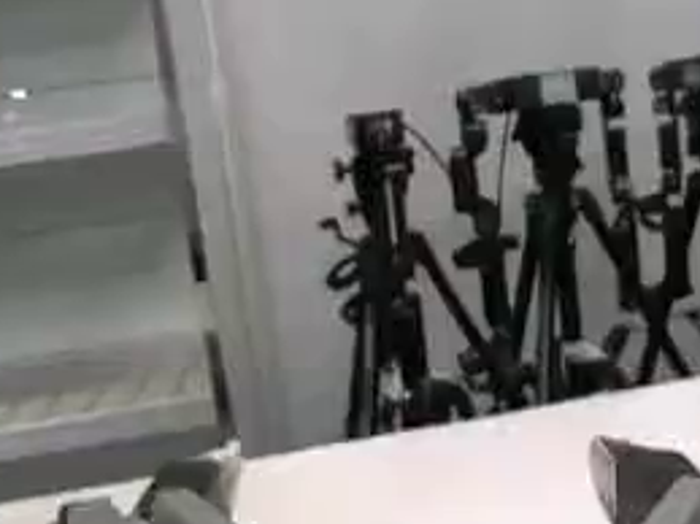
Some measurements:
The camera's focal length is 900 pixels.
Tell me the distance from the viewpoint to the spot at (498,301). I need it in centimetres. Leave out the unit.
130
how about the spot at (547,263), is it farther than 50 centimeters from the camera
yep
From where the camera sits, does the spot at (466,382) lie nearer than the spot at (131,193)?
yep
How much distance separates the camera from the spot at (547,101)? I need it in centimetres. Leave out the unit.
129
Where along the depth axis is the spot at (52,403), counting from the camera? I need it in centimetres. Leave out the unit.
124
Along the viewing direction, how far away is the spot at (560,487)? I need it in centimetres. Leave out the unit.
59
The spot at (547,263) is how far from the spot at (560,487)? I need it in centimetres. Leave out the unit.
75
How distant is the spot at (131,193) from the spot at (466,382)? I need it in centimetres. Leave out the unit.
64
